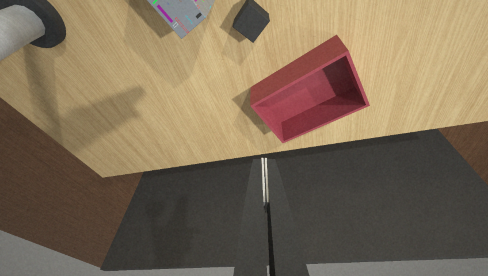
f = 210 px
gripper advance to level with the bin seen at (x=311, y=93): 29.4 centimeters.
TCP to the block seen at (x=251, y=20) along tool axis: 26.2 centimeters.
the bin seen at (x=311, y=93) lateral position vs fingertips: Right: 12.1 centimeters.
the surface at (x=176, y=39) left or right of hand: Left.
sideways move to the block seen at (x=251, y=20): Left: 0.9 centimeters.
